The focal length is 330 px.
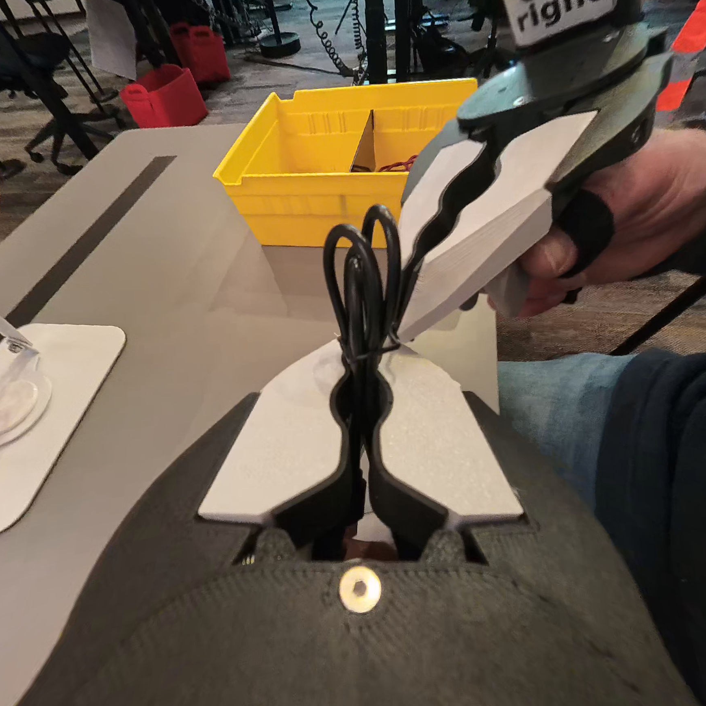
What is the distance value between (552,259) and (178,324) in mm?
394

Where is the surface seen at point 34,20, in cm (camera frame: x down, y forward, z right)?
(-432.4, 454.4, -416.6)

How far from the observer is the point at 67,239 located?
0.533m

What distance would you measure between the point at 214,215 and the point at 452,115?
0.369 metres

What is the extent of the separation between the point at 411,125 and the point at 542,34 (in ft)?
1.195

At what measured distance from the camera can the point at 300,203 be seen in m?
0.378

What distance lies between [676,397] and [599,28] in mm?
281

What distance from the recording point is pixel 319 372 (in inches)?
4.00

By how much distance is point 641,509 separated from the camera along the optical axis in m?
0.225

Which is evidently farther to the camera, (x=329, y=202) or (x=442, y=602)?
(x=329, y=202)

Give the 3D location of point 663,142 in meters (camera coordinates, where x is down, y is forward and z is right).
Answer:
(-0.092, 0.143, 0.136)

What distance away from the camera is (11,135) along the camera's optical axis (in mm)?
2798

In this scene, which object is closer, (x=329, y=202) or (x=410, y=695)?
(x=410, y=695)

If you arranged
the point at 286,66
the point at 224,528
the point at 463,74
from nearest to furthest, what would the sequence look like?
the point at 224,528 → the point at 463,74 → the point at 286,66

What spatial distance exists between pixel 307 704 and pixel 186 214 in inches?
23.97

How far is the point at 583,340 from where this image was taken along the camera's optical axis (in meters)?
1.073

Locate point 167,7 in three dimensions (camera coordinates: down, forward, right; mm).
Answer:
(-2620, 2624, -1413)

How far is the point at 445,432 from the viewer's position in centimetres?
7.9

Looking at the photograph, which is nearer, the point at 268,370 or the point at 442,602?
the point at 442,602

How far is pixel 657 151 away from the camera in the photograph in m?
0.139

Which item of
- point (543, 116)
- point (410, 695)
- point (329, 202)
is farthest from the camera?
point (329, 202)

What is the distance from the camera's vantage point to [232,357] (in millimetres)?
360

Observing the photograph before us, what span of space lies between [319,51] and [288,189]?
3.637 m
